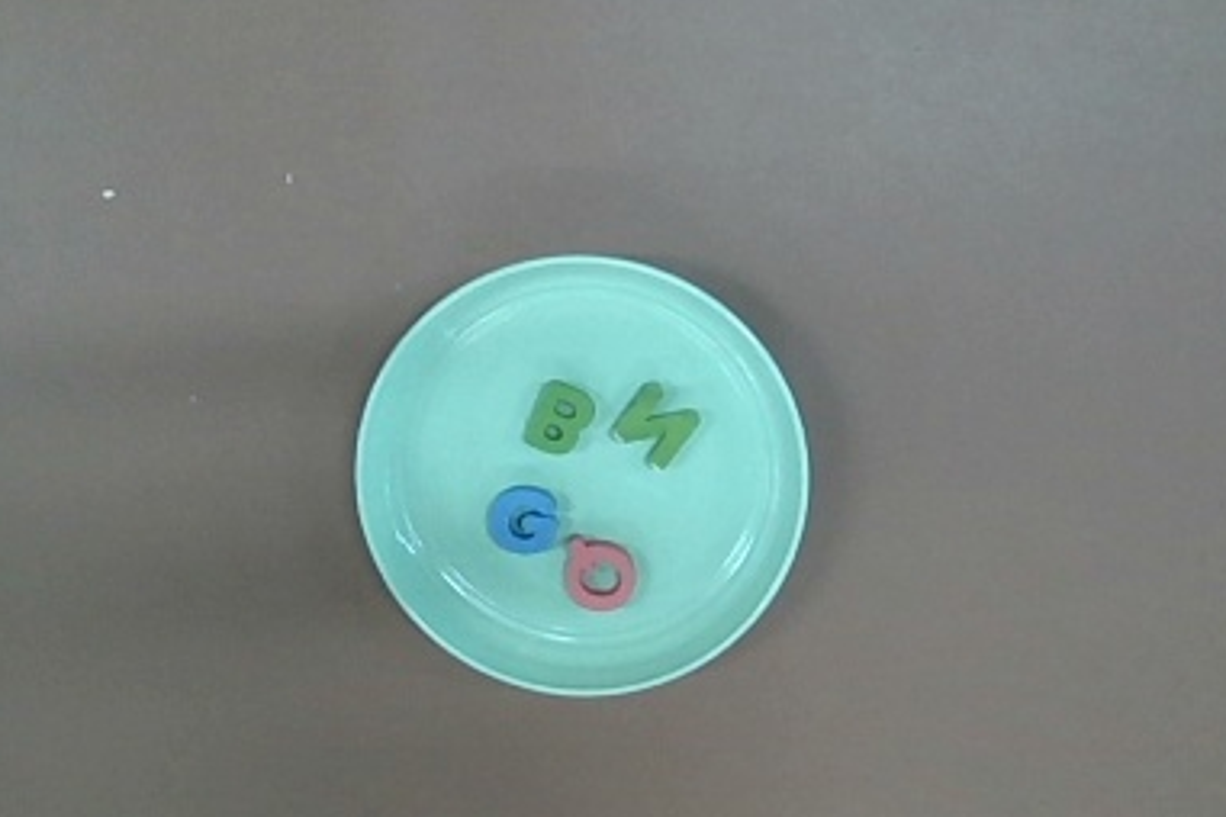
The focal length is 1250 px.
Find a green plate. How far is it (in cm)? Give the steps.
Position in the image: (593, 394)
Edge pixels: (358, 476), (806, 476)
Size in pixels = 806 - 358 = 448 px
True size ≈ 19.6 cm
Depth = focal length * true size / size in pixels = 1250 * 19.6 / 448 = 54.7 cm
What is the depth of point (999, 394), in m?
0.557
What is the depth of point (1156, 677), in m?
0.580
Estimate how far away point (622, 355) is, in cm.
55.5
